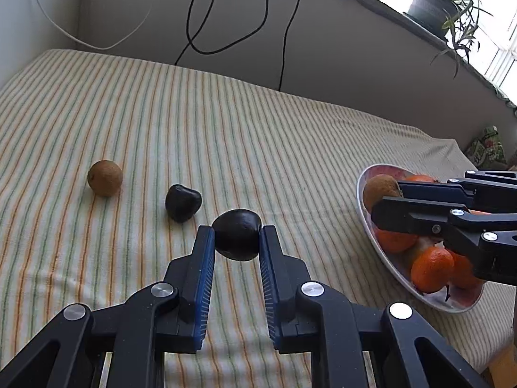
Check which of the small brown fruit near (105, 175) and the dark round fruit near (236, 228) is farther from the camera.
the small brown fruit

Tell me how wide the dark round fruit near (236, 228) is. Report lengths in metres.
0.019 metres

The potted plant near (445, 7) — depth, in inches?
17.9 inches

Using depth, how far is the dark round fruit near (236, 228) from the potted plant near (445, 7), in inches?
27.0 inches

